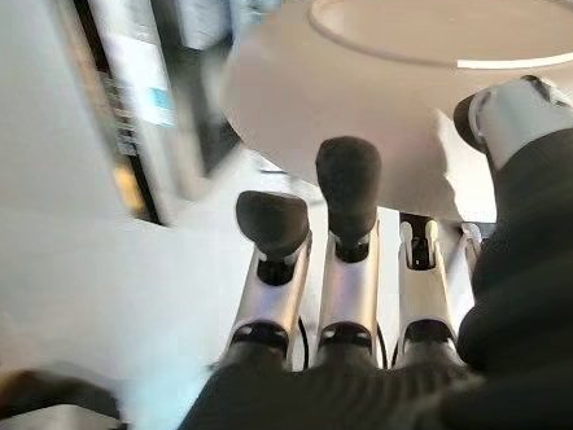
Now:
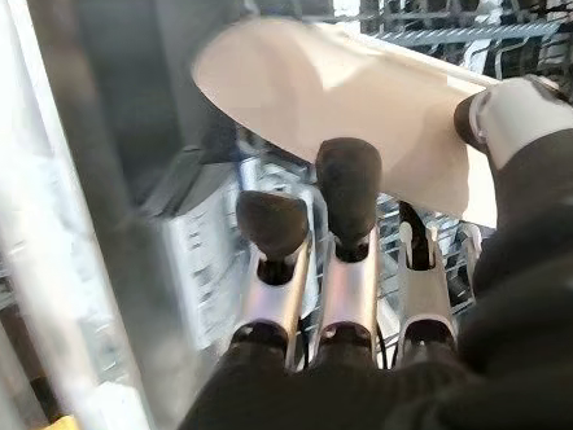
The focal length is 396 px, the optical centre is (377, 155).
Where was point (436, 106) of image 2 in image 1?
moved
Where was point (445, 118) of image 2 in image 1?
moved
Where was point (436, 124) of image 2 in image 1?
moved
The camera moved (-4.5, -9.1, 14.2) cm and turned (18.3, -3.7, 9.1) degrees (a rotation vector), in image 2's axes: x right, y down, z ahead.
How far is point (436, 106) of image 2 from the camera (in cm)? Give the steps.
In image 1: it moved, so can't triangulate
Estimated depth ≈ 12.3 cm
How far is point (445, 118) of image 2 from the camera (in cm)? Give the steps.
In image 1: it moved, so can't triangulate
Estimated depth ≈ 12.2 cm
